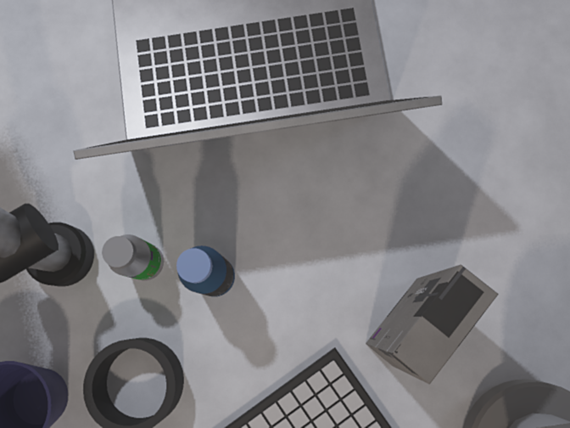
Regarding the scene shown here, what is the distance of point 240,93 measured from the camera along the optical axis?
0.677 meters

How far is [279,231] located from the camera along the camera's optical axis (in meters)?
0.661

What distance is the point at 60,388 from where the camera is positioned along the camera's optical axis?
1.982 feet

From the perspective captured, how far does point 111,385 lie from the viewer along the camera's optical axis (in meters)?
0.634

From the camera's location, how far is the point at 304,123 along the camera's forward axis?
486 millimetres

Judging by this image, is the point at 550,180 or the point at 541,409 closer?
the point at 541,409

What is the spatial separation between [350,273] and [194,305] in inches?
7.02

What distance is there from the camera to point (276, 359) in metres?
0.636

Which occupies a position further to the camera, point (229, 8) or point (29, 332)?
point (229, 8)

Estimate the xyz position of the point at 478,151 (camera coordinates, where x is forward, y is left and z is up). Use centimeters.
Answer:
(67.4, -22.4, 7.2)

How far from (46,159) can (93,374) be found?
0.260 m

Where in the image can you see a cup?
(13, 397)

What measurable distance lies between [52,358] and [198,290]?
21.9 cm

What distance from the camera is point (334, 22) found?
2.266ft

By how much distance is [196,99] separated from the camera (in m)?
0.676

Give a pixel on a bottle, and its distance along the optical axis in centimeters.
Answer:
(132, 257), 55.5 centimeters

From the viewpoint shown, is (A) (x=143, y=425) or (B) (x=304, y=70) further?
(B) (x=304, y=70)

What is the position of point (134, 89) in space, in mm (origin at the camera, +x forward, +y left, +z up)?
(681, 177, 146)

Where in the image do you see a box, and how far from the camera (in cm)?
(432,321), 47.0 cm

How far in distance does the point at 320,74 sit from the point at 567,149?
0.298 m
